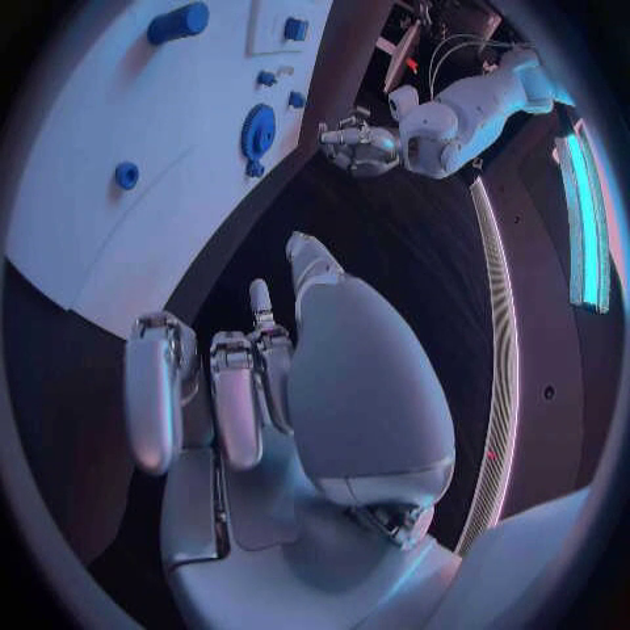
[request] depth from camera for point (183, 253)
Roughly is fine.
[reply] 0.18 m
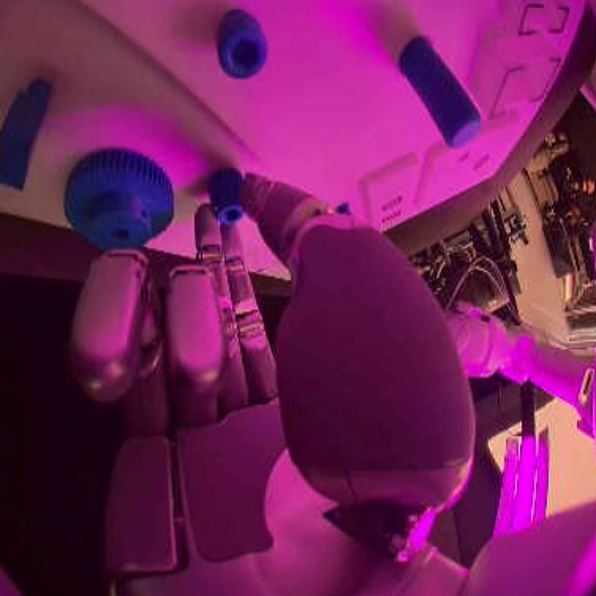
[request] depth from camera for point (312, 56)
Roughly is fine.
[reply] 0.07 m
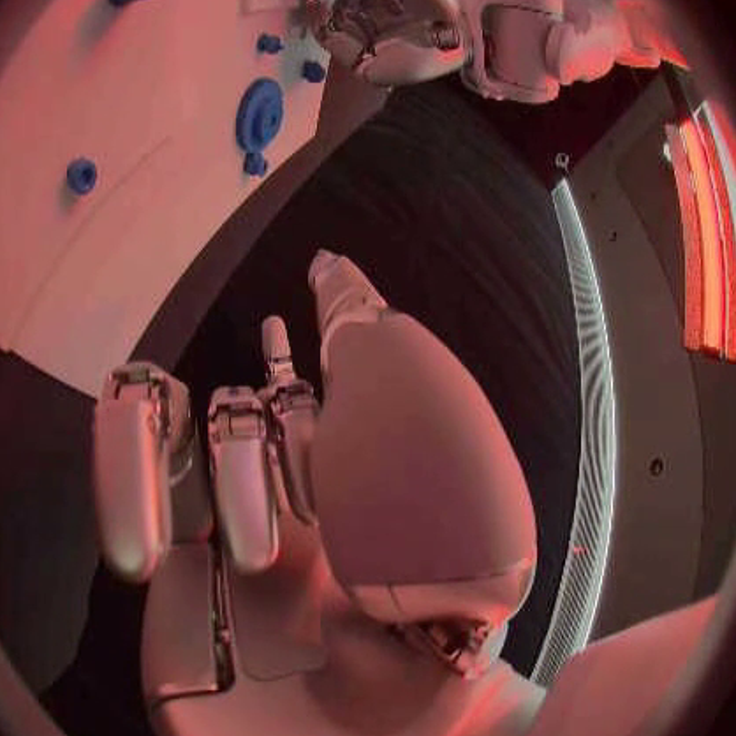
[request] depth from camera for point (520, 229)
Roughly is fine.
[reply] 1.18 m
